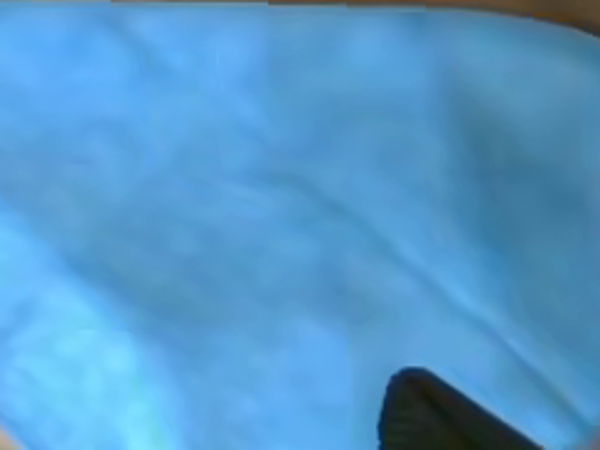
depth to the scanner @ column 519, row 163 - no scanner in this image
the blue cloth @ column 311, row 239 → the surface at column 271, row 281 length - 0.020 metres
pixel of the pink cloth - pink cloth not found
